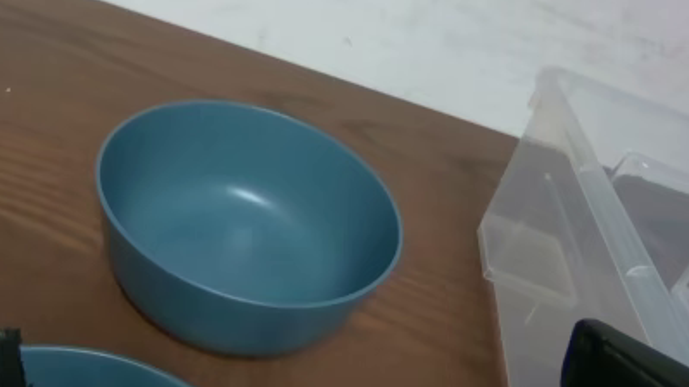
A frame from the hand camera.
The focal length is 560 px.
**Question:** Is it the spot at pixel column 613, row 318 or the spot at pixel column 239, row 204 that's closer to the camera?
**Answer:** The spot at pixel column 613, row 318 sits closer.

**Question:** Of the spot at pixel column 313, row 206 and the spot at pixel column 126, row 322, which sits deeper in the scene?
**Answer:** The spot at pixel column 313, row 206, it's more distant.

**Question:** Report the depth value at the spot at pixel column 37, row 261.
**Answer:** It's about 11.3 inches away.

**Question:** How far away does the spot at pixel column 624, row 213 sit from the point where this was shot?
**Answer:** 10.4 inches.

**Question:** How far does the spot at pixel column 613, row 318 sit from the spot at pixel column 239, row 204?
**Answer:** They're about 9.0 inches apart.

**Question:** So how far away from us is the spot at pixel column 104, row 171 in this picture?
**Answer:** It's roughly 11.1 inches from the lens.

